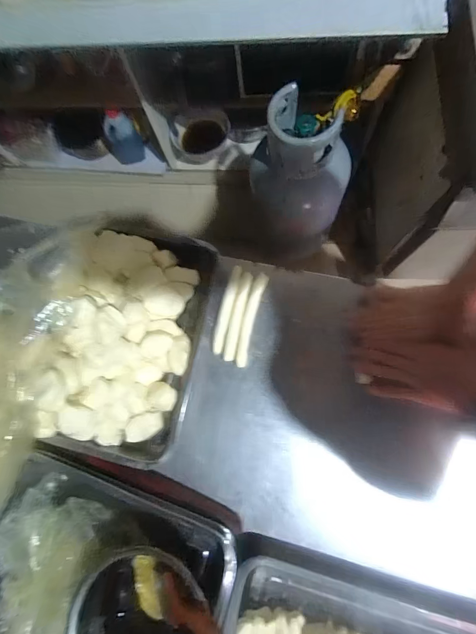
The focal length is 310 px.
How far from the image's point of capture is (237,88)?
3.204 ft

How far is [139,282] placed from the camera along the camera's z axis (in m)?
0.513

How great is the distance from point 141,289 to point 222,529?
1.261 ft

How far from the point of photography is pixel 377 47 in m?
0.747

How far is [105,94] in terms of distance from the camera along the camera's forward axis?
1.091 meters

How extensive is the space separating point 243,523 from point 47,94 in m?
1.460

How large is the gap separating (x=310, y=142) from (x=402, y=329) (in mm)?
512

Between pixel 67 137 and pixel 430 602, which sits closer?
pixel 430 602

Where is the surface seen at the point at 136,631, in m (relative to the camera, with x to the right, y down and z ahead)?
(-0.142, 0.439, 0.428)

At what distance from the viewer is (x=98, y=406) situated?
1.556 ft

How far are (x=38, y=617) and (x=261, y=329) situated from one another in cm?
52.7

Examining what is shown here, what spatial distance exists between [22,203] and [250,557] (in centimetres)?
188.3

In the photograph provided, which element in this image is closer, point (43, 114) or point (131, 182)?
point (43, 114)

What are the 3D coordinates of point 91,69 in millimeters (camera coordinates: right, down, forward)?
(-475, -801, 992)

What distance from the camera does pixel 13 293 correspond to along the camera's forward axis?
1.677 feet

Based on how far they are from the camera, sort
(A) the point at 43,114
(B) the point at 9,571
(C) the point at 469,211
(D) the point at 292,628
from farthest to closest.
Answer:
(A) the point at 43,114
(C) the point at 469,211
(B) the point at 9,571
(D) the point at 292,628

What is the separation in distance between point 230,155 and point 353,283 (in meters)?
1.047

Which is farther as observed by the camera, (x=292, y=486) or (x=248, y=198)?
(x=248, y=198)

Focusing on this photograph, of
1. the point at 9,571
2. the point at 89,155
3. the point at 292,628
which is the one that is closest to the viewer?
the point at 292,628

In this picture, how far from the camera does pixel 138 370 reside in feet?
1.672

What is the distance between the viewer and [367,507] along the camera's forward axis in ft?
1.672

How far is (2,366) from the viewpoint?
0.514 metres

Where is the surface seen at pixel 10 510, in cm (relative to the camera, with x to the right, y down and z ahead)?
(-36.4, 31.0, 48.9)
